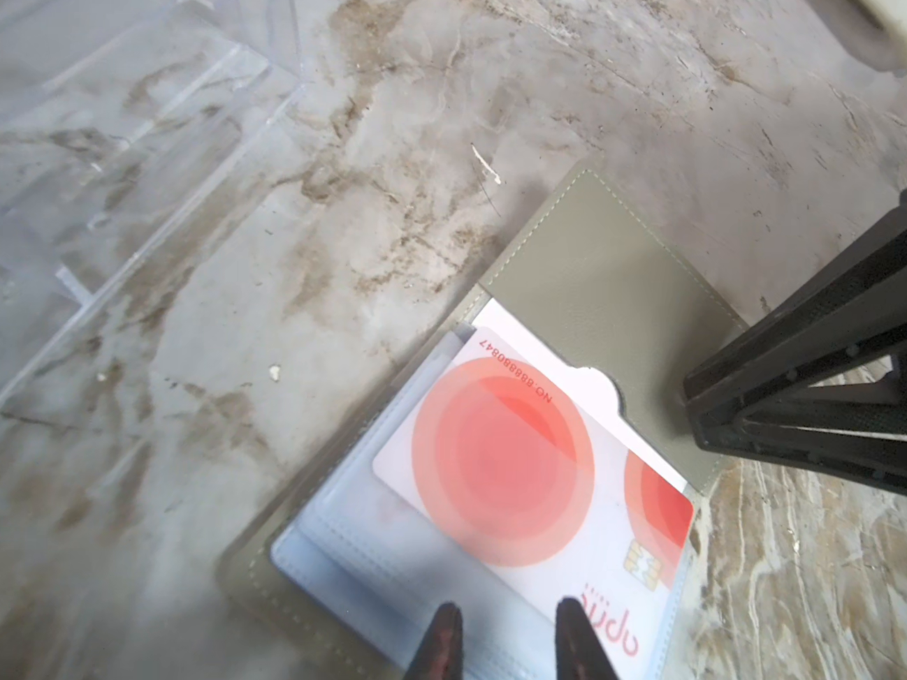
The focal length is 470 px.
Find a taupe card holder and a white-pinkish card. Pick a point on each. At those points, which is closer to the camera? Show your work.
Taupe card holder: at (594, 283), depth ≈ 16.3 cm
White-pinkish card: at (500, 460), depth ≈ 12.9 cm
Compare the depths: 12.9 < 16.3
Closer to the camera: white-pinkish card
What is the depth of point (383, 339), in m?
0.14
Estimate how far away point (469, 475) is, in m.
0.12
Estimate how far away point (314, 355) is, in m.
0.13
